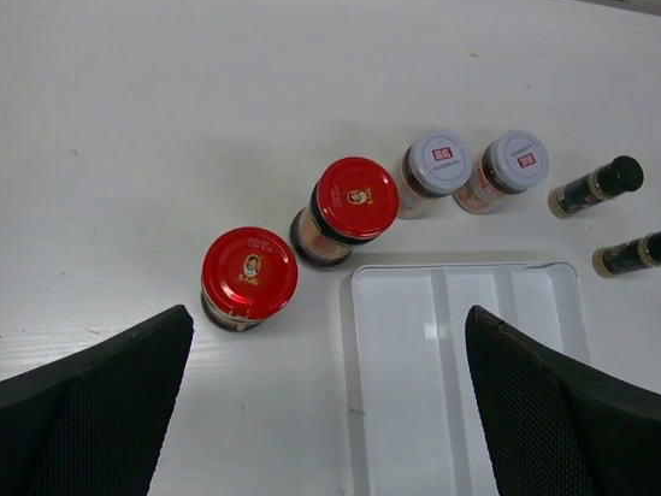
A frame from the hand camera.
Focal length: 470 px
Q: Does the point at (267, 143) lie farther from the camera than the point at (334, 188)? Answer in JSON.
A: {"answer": true}
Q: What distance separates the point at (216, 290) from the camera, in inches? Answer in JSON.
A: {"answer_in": 12.5}
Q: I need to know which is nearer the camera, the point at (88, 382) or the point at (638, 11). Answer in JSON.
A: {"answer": "point at (88, 382)"}
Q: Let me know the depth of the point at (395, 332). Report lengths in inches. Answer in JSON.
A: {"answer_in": 19.0}
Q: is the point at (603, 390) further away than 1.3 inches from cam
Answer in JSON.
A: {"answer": true}
